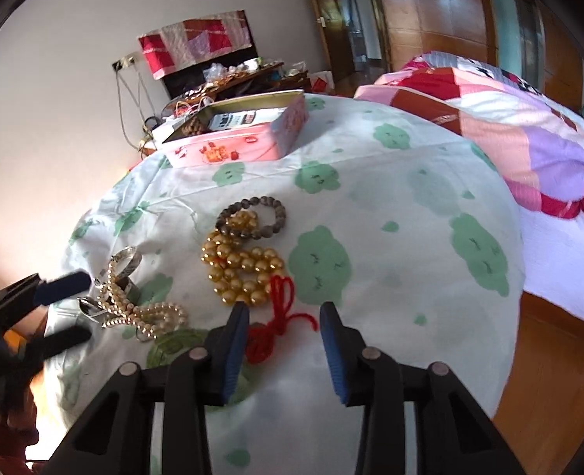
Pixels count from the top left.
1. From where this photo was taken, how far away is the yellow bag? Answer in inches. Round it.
No yellow bag in this image
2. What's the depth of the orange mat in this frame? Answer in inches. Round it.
Can't see any orange mat
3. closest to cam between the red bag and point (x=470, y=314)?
Not found
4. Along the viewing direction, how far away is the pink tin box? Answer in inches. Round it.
10
